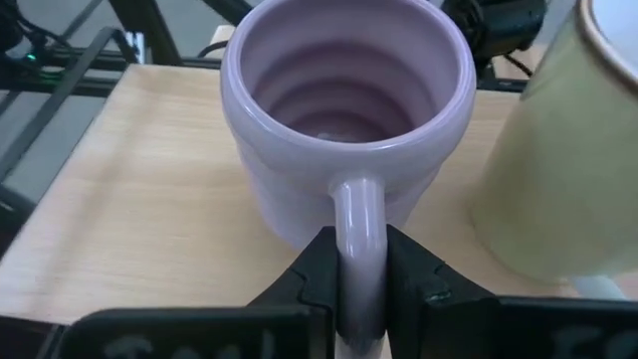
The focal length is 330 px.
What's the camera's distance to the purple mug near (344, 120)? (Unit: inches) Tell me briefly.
Looking through the camera, the purple mug near (344, 120) is about 6.5 in away.

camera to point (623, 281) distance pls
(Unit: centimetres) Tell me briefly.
Looking through the camera, point (623, 281) is about 17.1 cm away.

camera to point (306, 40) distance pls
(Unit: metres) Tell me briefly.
The estimated depth of point (306, 40) from the camera is 0.132 m.

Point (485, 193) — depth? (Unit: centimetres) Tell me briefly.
Point (485, 193) sits 17.3 cm from the camera.

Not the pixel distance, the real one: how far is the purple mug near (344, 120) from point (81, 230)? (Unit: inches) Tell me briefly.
The actual distance between the purple mug near (344, 120) and point (81, 230) is close to 6.6 in.

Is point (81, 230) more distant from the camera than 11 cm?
Yes.

